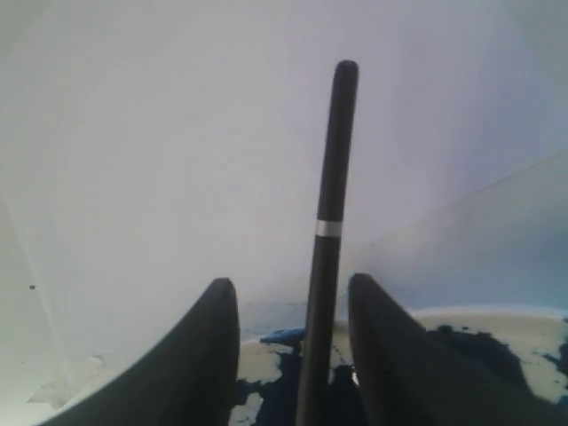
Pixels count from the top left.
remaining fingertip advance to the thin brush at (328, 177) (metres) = 0.053
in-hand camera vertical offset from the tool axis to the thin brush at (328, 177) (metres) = up: 0.023
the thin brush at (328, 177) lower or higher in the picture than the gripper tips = higher
